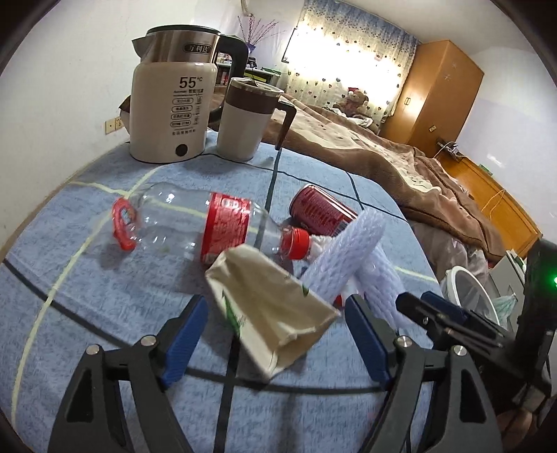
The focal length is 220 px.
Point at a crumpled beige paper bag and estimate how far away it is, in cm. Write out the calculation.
Pixel: (272, 307)
Endpoints: (237, 335), (289, 273)
Span in the image = √((289 − 237)² + (335 − 273)²) = 81 px
Physical span ≈ 5.2 cm
Depth = focal length × physical span ÷ span in the image = 220 × 5.2 ÷ 81 = 14.1 cm
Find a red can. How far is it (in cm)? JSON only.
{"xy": [320, 213], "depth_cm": 22.7}
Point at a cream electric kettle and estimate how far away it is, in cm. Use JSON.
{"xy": [174, 105], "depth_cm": 22.6}
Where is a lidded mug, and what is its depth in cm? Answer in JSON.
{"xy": [247, 118], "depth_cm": 28.8}
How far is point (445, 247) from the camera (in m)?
0.62
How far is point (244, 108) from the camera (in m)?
0.28
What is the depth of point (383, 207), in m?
0.38
